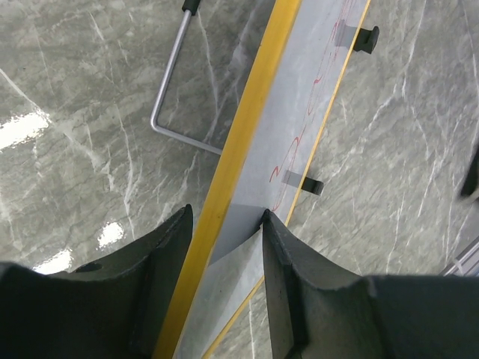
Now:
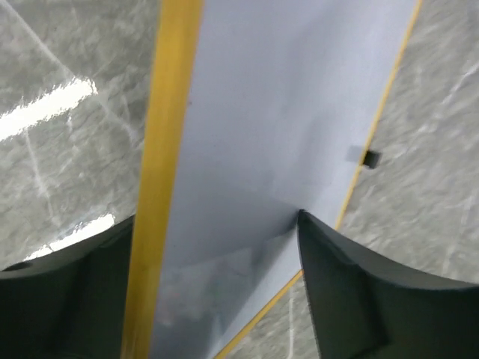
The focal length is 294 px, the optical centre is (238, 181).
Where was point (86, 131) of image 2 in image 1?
[50, 158]
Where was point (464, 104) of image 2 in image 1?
[383, 130]
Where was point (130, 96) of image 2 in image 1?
[93, 126]
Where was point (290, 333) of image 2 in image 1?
[252, 347]
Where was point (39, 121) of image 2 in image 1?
[5, 149]
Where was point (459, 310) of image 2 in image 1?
on the gripper
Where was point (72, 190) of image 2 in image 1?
[35, 214]
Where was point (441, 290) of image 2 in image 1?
on the gripper
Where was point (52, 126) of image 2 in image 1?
[17, 154]
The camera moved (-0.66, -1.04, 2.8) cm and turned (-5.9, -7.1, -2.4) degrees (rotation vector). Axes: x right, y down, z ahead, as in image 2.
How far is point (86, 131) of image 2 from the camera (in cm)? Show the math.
In image 1: (50, 158)
Lens distortion: small
With the camera's turn undone = (50, 158) rotated by (5.9, 7.1, 2.4) degrees = (97, 123)
Shift in x = 97 - 86 = 11 px
Pixels from centre = 97 - 238 = -141 px
Depth = (focal length × move right - pixels from centre × move ahead) / shift = (294 × (-0.66) - (-141) × 2.8) / 11 = (-194.04 - (-394.8)) / 11 = 200.76 / 11 = 18.3 cm
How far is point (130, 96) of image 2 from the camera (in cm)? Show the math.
In image 1: (93, 126)
Lens distortion: small
With the camera's turn undone = (93, 126) rotated by (5.9, 7.1, 2.4) degrees = (136, 92)
Shift in x = 136 - 130 = 6 px, too small to triangulate
Depth by eye ≈ 18.7 cm
